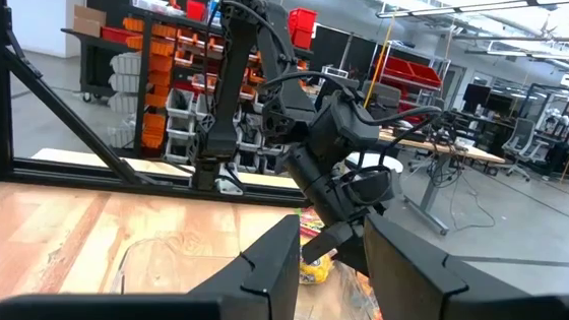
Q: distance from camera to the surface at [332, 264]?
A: The depth is 529 mm.
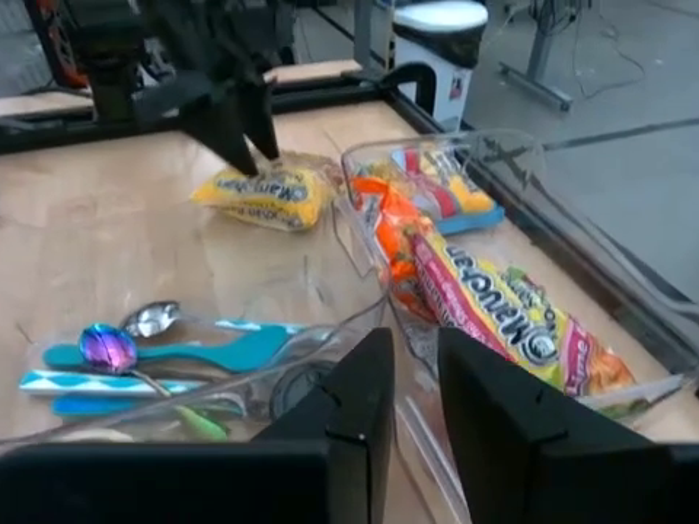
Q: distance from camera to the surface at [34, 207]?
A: The depth is 487 mm.
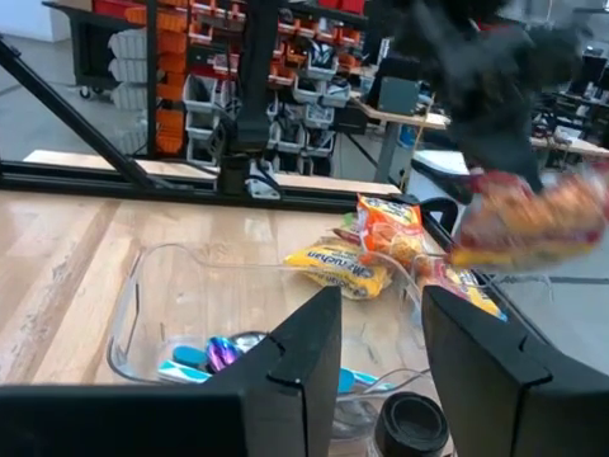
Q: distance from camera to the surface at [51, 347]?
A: The depth is 398 mm.
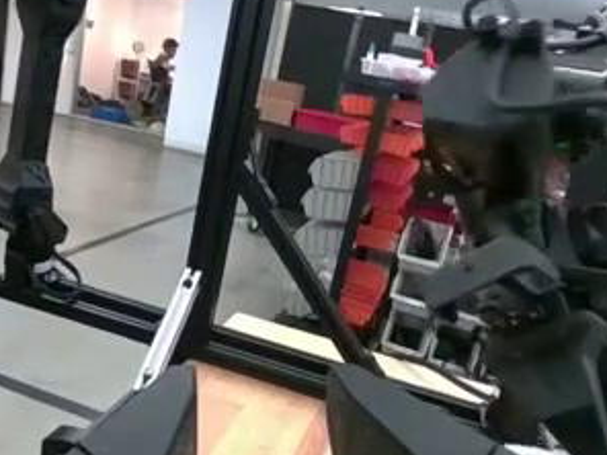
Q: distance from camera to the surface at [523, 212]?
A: The depth is 395 mm.
